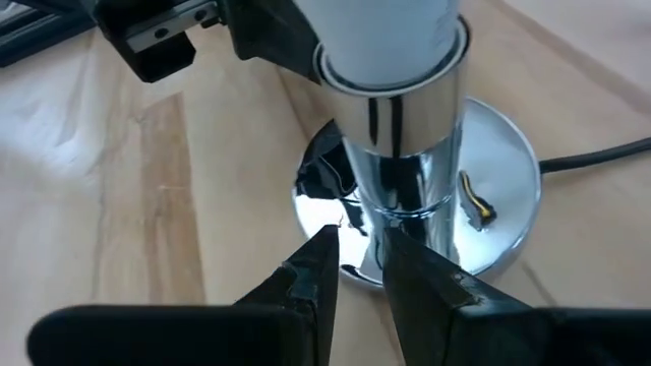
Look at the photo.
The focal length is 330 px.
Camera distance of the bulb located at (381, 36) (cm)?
Somewhere near 6.6 cm.

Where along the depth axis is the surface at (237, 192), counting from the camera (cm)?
Roughly 17.6 cm from the viewpoint.

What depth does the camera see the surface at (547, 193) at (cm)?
Depth: 13.4 cm.

